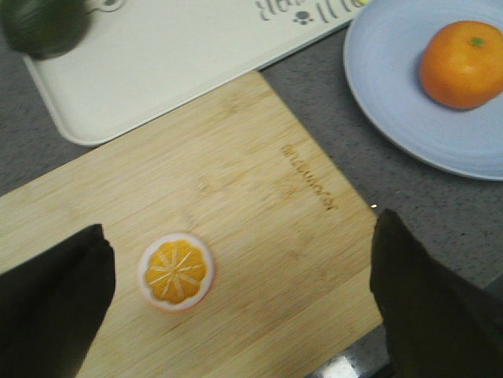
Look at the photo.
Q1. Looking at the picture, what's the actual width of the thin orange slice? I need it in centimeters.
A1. 5.6

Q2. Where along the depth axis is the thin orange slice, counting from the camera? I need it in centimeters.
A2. 29.0

